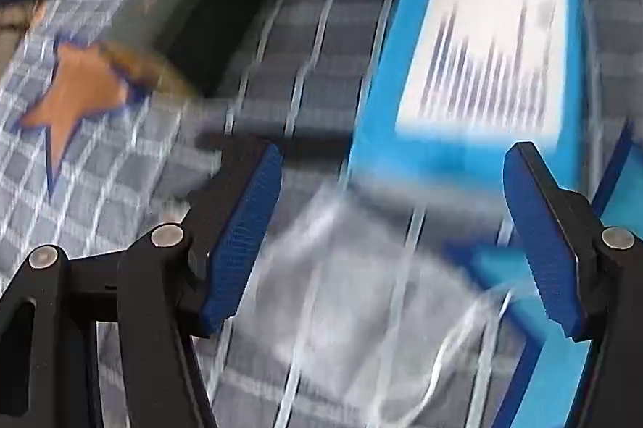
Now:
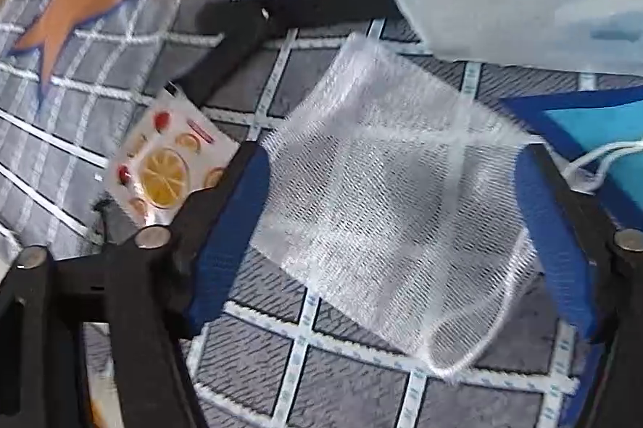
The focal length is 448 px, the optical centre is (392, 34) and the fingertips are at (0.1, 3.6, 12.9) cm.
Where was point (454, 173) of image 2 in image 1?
[398, 298]
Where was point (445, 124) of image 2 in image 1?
[393, 262]
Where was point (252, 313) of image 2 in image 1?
[249, 381]
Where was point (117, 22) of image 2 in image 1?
[121, 124]
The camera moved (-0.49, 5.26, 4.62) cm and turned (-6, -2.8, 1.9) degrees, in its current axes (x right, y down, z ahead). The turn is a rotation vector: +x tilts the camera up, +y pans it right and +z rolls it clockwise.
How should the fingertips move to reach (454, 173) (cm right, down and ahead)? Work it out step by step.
Match in image 1: (398, 298)
Lens distortion: too large to triangulate
Depth: about 14.5 cm
Right of the camera: about 2.1 cm
Down from the camera: about 4.7 cm
Offset = (right, down, depth) - fingertips = (2.1, 4.7, 14.5) - (0.1, 3.6, 12.9) = (2.0, 1.1, 1.6) cm
Between the fingers? maybe
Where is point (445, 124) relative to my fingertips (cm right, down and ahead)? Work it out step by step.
Match in image 1: (393, 262)
Lens distortion: too large to triangulate
Depth: about 15.6 cm
Right of the camera = (x - centre x) * depth / focal length = (445 - 392) * 15.6 / 448 = 1.8 cm
Down from the camera = (y - centre y) * depth / focal length = (124 - 34) * 15.6 / 448 = 3.1 cm
Offset = (right, down, depth) - fingertips = (1.8, 3.1, 15.6) - (0.1, 3.6, 12.9) = (1.7, -0.5, 2.7) cm
Between the fingers? no
